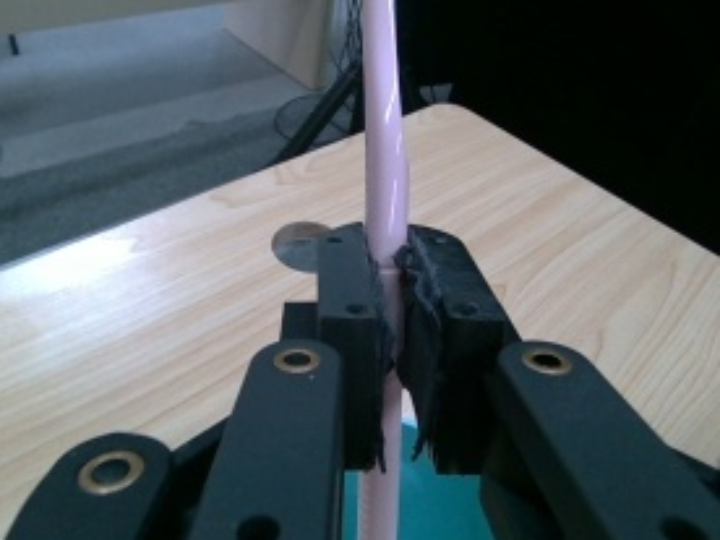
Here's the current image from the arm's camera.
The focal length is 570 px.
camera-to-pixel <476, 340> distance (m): 0.08
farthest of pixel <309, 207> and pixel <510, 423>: pixel <309, 207>
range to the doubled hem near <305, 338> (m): doubled hem not found
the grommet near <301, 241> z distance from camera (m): 0.38
